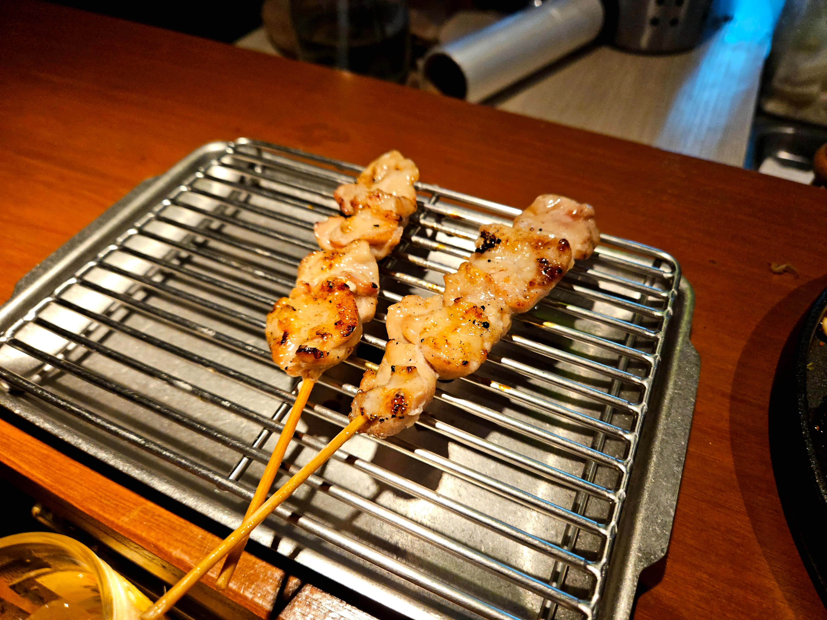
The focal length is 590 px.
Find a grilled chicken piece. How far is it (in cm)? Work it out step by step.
Position in the image: (447, 331)
Opposite edges: (387, 317), (493, 344)
Apparent size = √((493 − 387)² + (344 − 317)²) = 109 px
True size ≈ 3.5 cm
Distance from the camera = focal length × true size / apparent size = 590 × 3.5 / 109 = 18.9 cm
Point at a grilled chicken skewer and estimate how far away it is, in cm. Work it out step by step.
Position in the image: (335, 296)
Opposite edges: (216, 584), (394, 150)
Apparent size = √((394 − 216)² + (584 − 150)²) = 469 px
True size ≈ 16.4 cm
Distance from the camera = focal length × true size / apparent size = 590 × 16.4 / 469 = 20.6 cm
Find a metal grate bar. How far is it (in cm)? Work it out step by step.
Position in the image: (343, 419)
Opposite edges: (58, 299), (600, 531)
Apparent size = √((600 − 58)² + (531 − 299)²) = 590 px
True size ≈ 17.9 cm
Distance from the camera = focal length × true size / apparent size = 590 × 17.9 / 590 = 17.9 cm
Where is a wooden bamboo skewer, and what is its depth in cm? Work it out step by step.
Position in the image: (268, 477)
Opposite edges: (220, 589), (309, 379)
Apparent size = √((309 − 220)² + (589 − 379)²) = 228 px
True size ≈ 6.5 cm
Distance from the camera = focal length × true size / apparent size = 590 × 6.5 / 228 = 16.8 cm
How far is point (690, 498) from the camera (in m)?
0.185
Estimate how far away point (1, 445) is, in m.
0.199
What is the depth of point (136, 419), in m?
0.204
